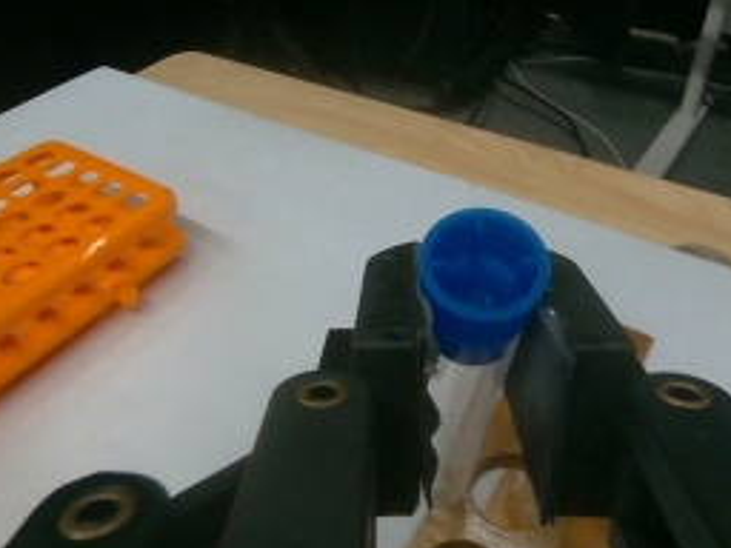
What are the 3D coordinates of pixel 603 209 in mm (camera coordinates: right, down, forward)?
(166, -45, 420)

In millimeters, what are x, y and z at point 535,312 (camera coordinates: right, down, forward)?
(23, 5, 83)

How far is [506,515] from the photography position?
165mm

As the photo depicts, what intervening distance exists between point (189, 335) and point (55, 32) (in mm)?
1125

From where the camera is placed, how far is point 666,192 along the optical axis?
429mm

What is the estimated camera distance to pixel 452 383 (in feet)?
0.30

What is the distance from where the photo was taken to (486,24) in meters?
1.72

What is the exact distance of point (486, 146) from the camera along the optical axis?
48.9cm

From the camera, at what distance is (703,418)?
0.06m

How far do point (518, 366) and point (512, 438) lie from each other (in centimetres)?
9.6

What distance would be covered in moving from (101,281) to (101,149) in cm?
18.6

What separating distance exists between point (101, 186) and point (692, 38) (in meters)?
2.04

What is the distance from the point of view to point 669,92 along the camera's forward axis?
5.717 ft

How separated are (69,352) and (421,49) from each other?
1381 mm

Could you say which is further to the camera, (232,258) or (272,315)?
(232,258)

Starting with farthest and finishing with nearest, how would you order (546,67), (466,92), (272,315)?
(546,67) → (466,92) → (272,315)

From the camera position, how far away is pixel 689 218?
1.333 ft

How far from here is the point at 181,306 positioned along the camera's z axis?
356 mm

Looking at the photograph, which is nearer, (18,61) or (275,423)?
(275,423)

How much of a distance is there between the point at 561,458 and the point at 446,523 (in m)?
0.10

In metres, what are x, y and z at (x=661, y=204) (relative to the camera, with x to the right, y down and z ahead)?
(0.206, -0.049, 0.419)

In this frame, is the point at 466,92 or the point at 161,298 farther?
the point at 466,92

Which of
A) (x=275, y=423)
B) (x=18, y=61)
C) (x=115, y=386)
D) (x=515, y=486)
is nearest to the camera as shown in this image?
(x=275, y=423)
